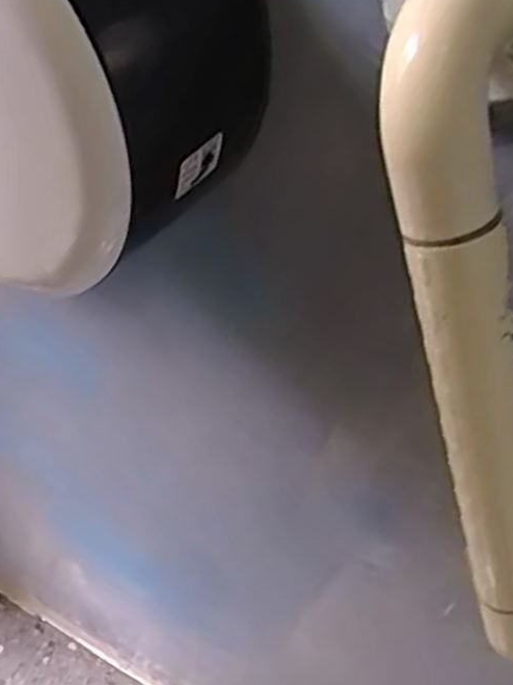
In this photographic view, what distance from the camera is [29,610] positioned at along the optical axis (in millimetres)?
1072

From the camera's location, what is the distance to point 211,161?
37.3 cm

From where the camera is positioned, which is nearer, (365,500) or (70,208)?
(70,208)

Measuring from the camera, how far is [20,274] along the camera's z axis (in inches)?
15.29

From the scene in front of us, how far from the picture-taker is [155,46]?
0.46 metres

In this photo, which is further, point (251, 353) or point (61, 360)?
point (61, 360)

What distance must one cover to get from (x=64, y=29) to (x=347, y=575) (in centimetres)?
42.7

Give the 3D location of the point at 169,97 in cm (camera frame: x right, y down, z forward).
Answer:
(-4.7, -13.1, 47.0)

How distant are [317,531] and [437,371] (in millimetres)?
290

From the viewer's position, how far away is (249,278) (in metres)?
0.49

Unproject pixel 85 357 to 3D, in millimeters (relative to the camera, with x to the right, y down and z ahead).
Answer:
(-138, 13, 672)

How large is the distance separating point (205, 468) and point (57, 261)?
305 millimetres

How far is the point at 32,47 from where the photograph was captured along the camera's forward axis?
297 millimetres

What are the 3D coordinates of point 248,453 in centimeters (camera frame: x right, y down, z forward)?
(-0.6, 8.0, 58.7)

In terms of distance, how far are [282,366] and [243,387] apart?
0.173ft

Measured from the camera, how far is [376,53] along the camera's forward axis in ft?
1.02

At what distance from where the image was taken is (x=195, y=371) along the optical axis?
0.59 metres

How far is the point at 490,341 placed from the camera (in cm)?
30.7

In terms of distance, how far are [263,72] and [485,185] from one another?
0.15 meters

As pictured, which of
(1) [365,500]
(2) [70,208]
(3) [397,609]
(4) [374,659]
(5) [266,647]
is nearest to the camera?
(2) [70,208]

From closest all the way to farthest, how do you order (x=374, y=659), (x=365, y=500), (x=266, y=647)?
(x=365, y=500)
(x=374, y=659)
(x=266, y=647)

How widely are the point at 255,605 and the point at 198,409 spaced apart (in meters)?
0.22

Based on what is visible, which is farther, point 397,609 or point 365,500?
point 397,609
